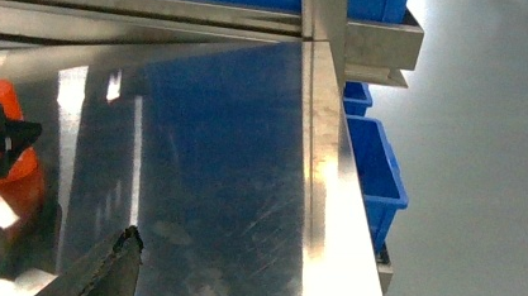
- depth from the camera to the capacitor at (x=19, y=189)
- The depth is 44.5cm.
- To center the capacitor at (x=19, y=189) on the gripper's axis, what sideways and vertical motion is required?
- Go 25.7cm to the left and 20.1cm down.
